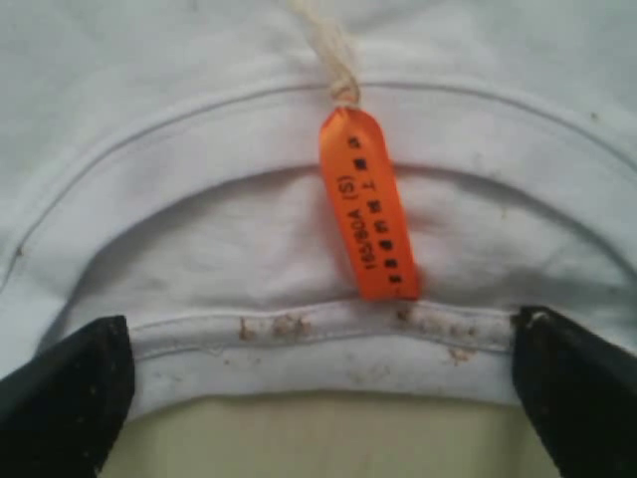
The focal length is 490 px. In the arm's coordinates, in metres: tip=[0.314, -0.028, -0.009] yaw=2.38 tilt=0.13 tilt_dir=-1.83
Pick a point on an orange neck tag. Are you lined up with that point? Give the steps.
Orange neck tag: at (356, 168)
Going straight down, the gripper lands at: (325, 332)
Error right in the picture ≈ 0.007 m
Error up in the picture ≈ 0.044 m
Picture right, in the arm's axes = (cos(yaw), sin(yaw)) = (cos(2.38), sin(2.38)) = (-0.724, 0.690)
Picture up, in the arm's axes = (-sin(yaw), cos(yaw)) = (-0.690, -0.724)
Move = error right × picture right + error up × picture up = 0.007 × (-0.724, 0.690) + 0.044 × (-0.690, -0.724) = (-0.035, -0.027) m
Goal = tip + move = (0.314, -0.028) + (-0.035, -0.027) = (0.279, -0.055) m
Length of the move = √((-0.035)² + (-0.027)²) = 0.044 m
Lined up (within 0.02 m)? 0.044 ≥ 0.02, so no
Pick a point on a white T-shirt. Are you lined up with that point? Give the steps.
White T-shirt: at (164, 204)
Going straight down, the gripper lands at: (325, 332)
Error right in the picture ≈ -0.040 m
Error up in the picture ≈ 0.033 m
Picture right, in the arm's axes = (cos(yaw), sin(yaw)) = (cos(2.38), sin(2.38)) = (-0.724, 0.690)
Picture up, in the arm's axes = (-sin(yaw), cos(yaw)) = (-0.690, -0.724)
Move = error right × picture right + error up × picture up = -0.040 × (-0.724, 0.690) + 0.033 × (-0.690, -0.724) = (0.006, -0.051) m
Goal = tip + move = (0.314, -0.028) + (0.006, -0.051) = (0.320, -0.079) m
Length of the move = √(0.006² + (-0.051)²) = 0.051 m
Lined up (within 0.02 m)? 0.051 ≥ 0.02, so no
